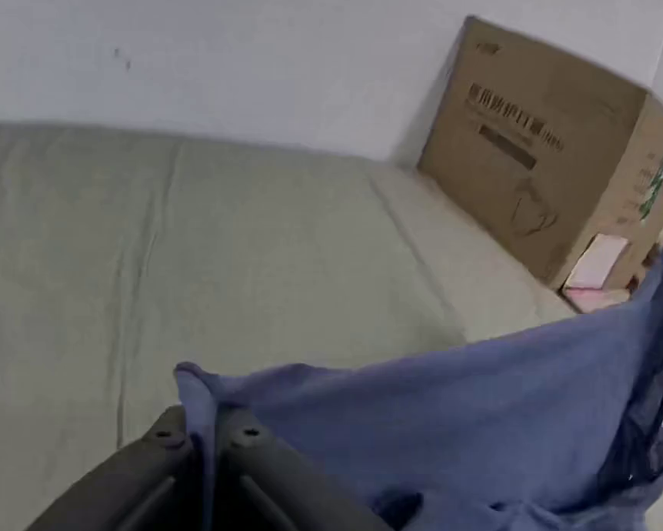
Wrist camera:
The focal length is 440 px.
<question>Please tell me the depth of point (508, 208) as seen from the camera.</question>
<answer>108.8 cm.</answer>
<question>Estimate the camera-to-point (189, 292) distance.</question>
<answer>55.0 cm.</answer>
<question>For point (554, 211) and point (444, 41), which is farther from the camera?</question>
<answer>Point (444, 41).</answer>
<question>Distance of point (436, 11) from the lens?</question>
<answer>109.3 cm.</answer>
